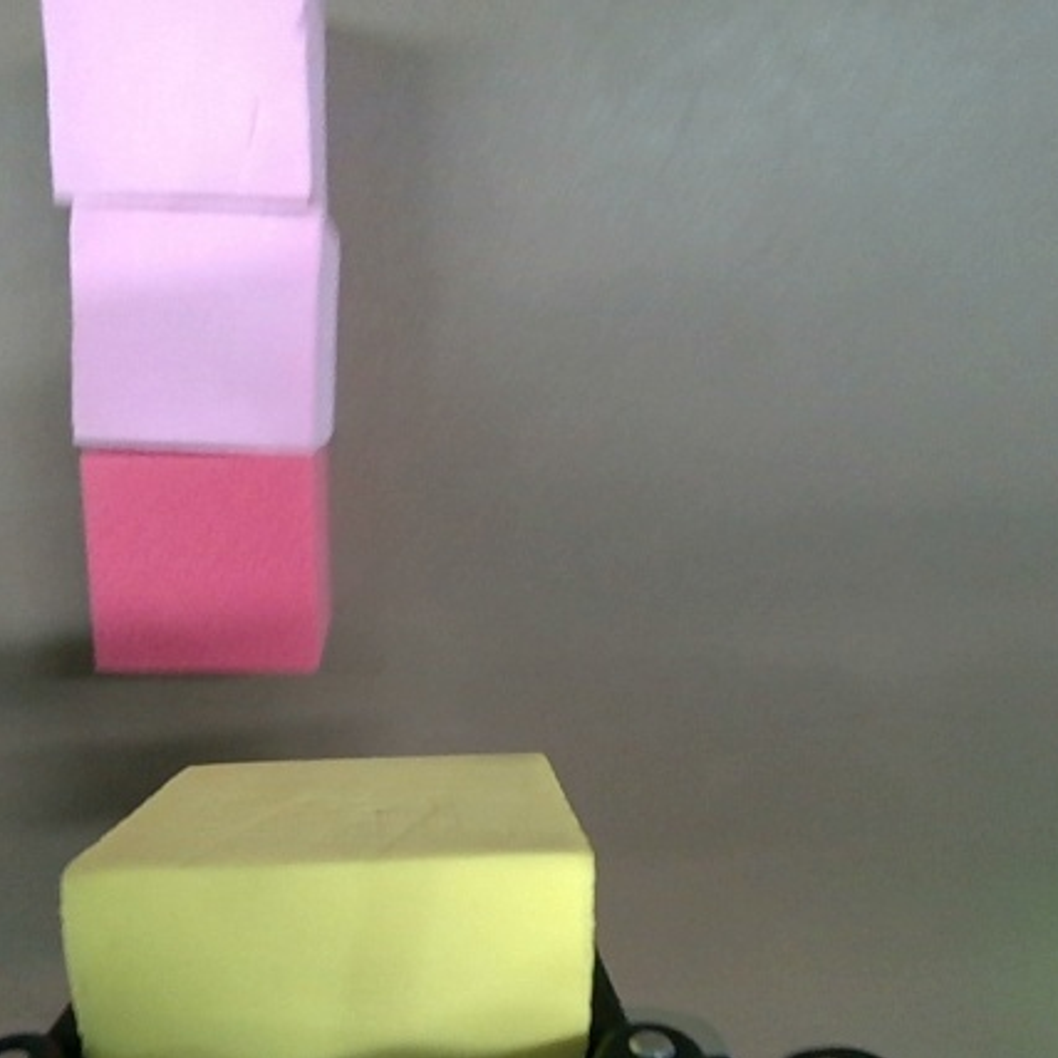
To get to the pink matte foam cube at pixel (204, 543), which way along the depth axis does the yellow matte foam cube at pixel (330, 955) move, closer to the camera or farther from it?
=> Farther.
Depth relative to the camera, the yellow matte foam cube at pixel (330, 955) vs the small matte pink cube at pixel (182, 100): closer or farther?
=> Closer.
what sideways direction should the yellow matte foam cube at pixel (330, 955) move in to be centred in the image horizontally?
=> Right.
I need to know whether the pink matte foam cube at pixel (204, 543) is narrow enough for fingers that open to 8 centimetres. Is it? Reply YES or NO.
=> YES.
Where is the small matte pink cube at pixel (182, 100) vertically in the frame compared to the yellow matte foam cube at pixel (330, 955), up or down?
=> Up.
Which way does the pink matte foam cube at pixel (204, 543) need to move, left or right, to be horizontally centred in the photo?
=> Right.
